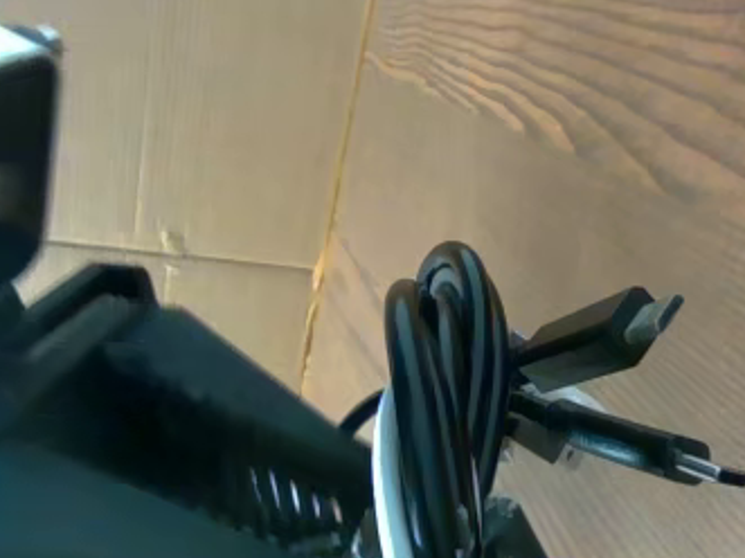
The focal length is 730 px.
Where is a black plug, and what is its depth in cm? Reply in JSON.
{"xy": [595, 343], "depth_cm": 13.2}
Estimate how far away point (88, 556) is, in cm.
10.5
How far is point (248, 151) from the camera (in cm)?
83.0
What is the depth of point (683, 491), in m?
0.268
